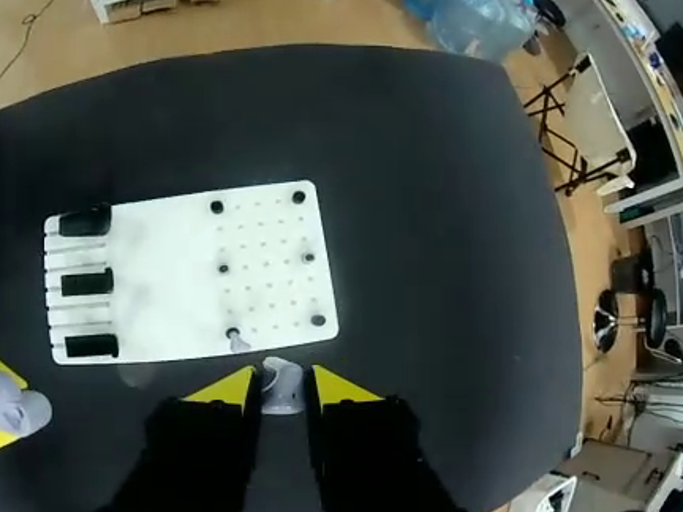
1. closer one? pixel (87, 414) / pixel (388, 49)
Pixel (87, 414).
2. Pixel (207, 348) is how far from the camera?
About 28.2cm.
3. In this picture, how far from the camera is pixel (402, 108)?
About 38.4cm.
